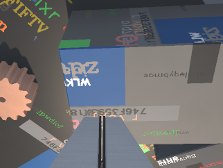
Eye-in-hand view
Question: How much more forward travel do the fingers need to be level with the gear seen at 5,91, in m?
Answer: 0.084 meters

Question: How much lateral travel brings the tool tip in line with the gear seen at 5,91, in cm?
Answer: 8.3 centimeters left

